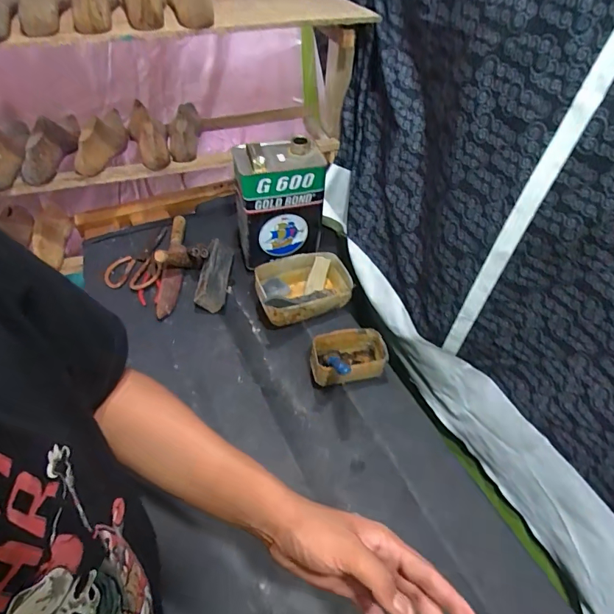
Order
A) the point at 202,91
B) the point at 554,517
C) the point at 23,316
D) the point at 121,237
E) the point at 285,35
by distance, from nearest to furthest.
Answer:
1. the point at 23,316
2. the point at 554,517
3. the point at 121,237
4. the point at 285,35
5. the point at 202,91

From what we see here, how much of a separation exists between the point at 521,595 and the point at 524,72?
68.6 centimetres

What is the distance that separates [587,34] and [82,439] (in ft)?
2.17

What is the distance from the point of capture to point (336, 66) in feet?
2.93

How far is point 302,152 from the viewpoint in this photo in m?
0.81

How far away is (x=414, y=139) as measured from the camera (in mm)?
851

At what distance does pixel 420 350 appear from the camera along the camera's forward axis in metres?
0.93

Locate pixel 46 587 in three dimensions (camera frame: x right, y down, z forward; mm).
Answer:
(-155, 167, 247)

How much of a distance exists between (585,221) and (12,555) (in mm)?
670

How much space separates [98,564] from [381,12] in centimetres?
93.8

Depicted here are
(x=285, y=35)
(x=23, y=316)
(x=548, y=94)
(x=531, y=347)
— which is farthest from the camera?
(x=285, y=35)

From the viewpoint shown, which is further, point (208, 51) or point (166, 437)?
point (208, 51)

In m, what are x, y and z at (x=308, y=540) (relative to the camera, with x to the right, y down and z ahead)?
(0.001, 0.186, 0.332)

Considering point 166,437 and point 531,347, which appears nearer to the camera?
point 166,437

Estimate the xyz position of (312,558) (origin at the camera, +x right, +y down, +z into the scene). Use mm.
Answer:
(4, 198, 326)

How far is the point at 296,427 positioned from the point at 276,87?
1.03m

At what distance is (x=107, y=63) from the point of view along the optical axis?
104.1 centimetres

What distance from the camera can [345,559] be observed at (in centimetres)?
32.1

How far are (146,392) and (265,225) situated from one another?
460 millimetres

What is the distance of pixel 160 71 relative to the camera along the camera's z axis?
1175 mm

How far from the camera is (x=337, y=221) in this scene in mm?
1031

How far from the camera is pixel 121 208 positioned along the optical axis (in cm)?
99.2
